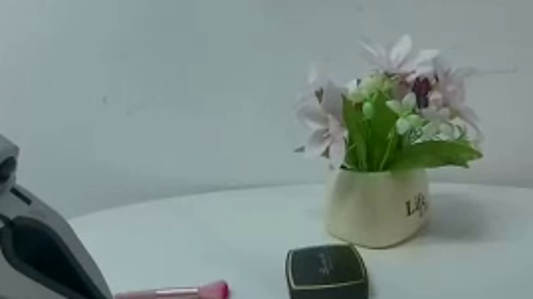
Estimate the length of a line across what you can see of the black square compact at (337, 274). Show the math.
Physical span: about 6.4 cm
Opposite edges: (286, 279), (367, 272)
Span in pixels = sqrt((367 - 286)^2 + (279 - 272)^2) = 81 px
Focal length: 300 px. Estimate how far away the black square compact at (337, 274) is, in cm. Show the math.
Depth = focal length * physical span / span in pixels = 300 * 6.4 / 81 = 23.7 cm
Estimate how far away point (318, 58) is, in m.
0.432
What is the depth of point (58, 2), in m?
0.517
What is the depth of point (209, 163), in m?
0.549
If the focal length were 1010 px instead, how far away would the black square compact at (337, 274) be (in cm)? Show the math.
Depth = focal length * physical span / span in pixels = 1010 * 6.4 / 81 = 79.8 cm
